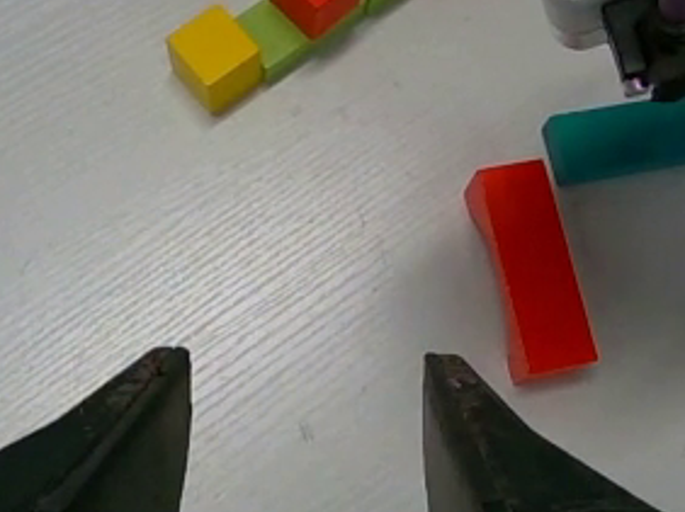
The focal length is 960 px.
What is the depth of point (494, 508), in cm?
8.6
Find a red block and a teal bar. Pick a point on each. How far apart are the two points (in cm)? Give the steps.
Red block: at (513, 209), depth ≈ 33.7 cm
Teal bar: at (627, 137), depth ≈ 36.0 cm
Offset in the image plane ≈ 5.6 cm
Depth offset = 36.0 − 33.7 = 2.3 cm
Total distance = √(offset in the image plane² + depth offset²) = √(5.6² + 2.3²) = 6.1 cm
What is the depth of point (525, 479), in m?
0.09
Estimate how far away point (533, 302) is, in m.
0.33
